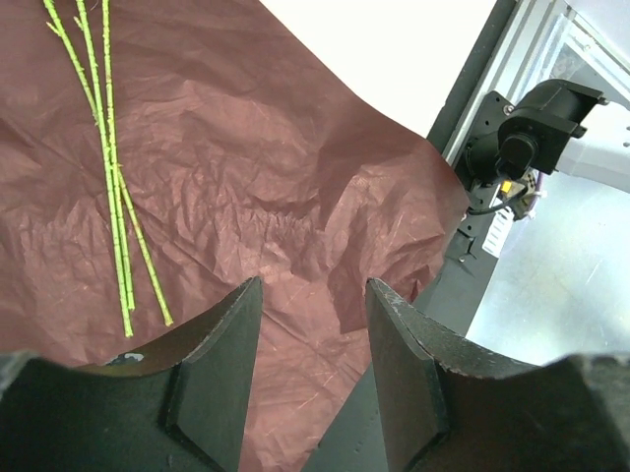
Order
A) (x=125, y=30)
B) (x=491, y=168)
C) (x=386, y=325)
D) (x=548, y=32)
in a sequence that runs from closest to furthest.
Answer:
1. (x=386, y=325)
2. (x=125, y=30)
3. (x=491, y=168)
4. (x=548, y=32)

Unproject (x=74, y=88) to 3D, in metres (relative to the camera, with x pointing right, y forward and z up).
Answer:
(-0.235, 0.368, 0.149)

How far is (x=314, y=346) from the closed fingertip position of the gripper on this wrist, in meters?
0.285

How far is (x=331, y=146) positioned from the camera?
0.440m

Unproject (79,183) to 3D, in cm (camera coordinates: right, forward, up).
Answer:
(-22.6, 36.3, 5.6)

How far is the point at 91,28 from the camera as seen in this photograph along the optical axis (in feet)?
1.229

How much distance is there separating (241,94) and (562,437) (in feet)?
1.421

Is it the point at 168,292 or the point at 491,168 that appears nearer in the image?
the point at 168,292

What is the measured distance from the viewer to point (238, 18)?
42.1 centimetres

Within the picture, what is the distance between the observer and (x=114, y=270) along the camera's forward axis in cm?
36.9

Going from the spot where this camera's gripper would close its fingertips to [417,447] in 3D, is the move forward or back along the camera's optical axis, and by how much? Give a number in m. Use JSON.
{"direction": "back", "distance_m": 0.074}

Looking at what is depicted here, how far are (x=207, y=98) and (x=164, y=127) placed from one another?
5.4 cm

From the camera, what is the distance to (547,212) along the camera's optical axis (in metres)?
0.537

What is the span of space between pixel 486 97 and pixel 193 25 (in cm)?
37.4

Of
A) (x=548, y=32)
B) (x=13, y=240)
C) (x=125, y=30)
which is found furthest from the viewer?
(x=548, y=32)

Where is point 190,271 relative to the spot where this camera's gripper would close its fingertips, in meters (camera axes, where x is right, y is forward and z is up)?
(-0.127, 0.241, -0.013)

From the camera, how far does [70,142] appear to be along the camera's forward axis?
36.4 centimetres

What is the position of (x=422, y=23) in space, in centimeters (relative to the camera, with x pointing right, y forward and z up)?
(13.6, 49.5, 28.4)

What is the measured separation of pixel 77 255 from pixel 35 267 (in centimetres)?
3.5

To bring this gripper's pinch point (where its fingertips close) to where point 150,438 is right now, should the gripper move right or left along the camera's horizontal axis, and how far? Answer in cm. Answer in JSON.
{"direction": "left", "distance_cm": 2.4}

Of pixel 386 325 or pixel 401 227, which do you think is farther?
pixel 401 227

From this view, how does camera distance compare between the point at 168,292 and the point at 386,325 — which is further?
the point at 168,292

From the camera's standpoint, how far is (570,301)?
0.540 metres

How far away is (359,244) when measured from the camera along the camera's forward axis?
430 mm

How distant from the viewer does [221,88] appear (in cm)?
41.1

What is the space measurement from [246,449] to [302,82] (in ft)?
1.295

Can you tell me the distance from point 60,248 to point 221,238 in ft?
0.482
